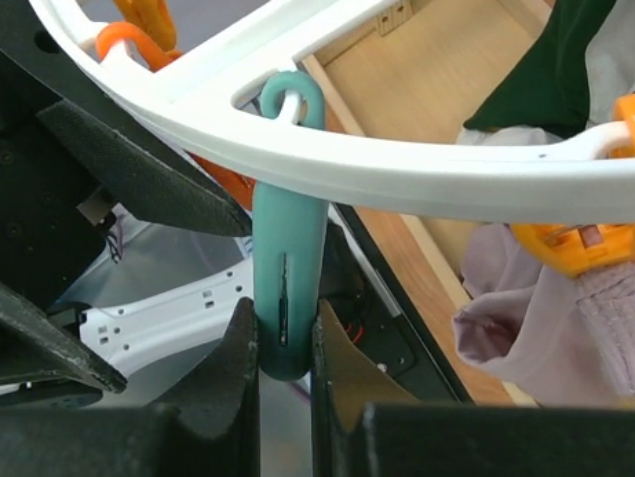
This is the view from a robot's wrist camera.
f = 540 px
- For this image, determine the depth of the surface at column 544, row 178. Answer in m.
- 0.09 m
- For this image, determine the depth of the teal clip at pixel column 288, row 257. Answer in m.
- 0.12 m
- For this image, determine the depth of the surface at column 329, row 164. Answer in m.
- 0.09 m
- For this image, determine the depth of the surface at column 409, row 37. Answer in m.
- 0.65 m
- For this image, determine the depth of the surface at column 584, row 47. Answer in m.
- 0.42 m
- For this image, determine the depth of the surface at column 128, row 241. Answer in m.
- 0.75 m
